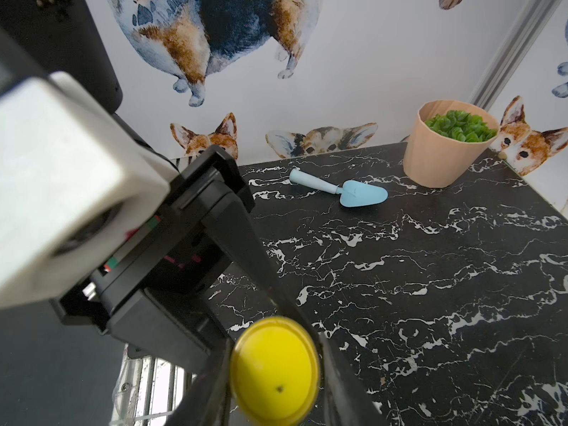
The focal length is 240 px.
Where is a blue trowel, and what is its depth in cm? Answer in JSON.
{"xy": [359, 194], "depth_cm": 48.0}
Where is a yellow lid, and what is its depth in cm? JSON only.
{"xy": [274, 358], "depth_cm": 8.2}
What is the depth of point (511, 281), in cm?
38.3
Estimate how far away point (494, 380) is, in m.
0.309
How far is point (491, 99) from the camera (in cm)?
56.8
